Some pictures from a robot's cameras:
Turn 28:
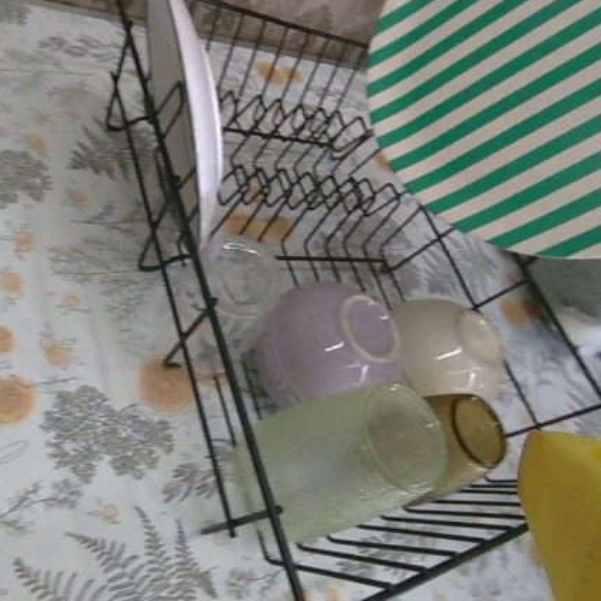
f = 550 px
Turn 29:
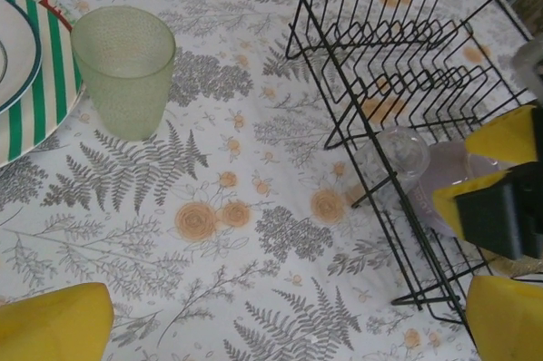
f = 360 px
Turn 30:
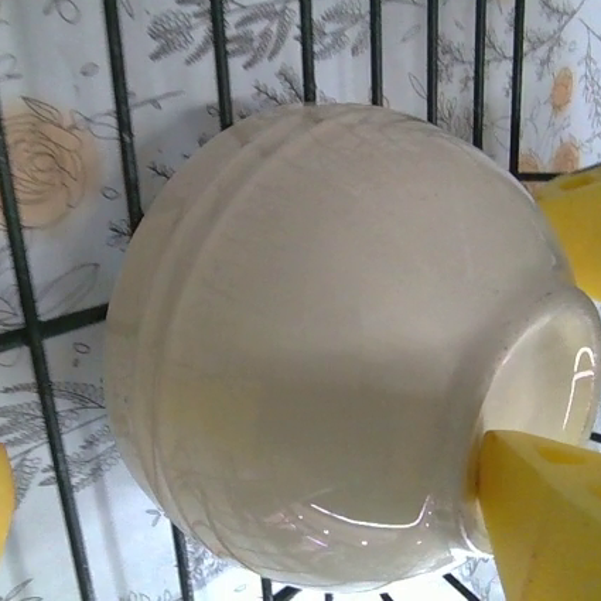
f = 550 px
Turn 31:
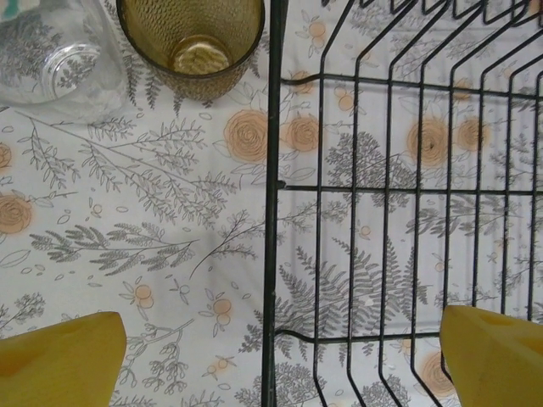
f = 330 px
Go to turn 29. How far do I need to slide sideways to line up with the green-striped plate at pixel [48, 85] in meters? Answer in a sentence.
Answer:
It's 0.236 meters left.
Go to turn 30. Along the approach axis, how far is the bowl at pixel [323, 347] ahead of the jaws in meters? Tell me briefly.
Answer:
0.006 meters ahead.
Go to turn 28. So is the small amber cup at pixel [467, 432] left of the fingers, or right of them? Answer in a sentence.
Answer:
I'm going with right.
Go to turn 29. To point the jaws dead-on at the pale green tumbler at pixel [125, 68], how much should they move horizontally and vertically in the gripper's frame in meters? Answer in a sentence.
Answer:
Shift it 0.156 meters left and 0.008 meters up.
